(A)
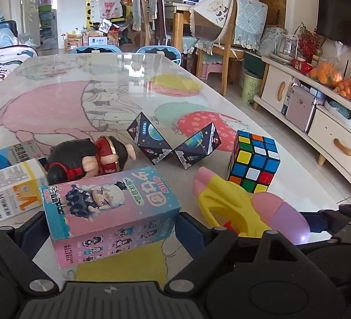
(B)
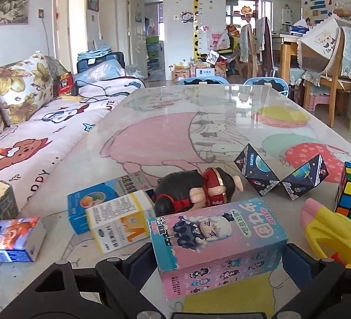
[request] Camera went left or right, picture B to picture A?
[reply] Right
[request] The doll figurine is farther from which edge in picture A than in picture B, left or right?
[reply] Right
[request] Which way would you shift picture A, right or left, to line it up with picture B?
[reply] Right
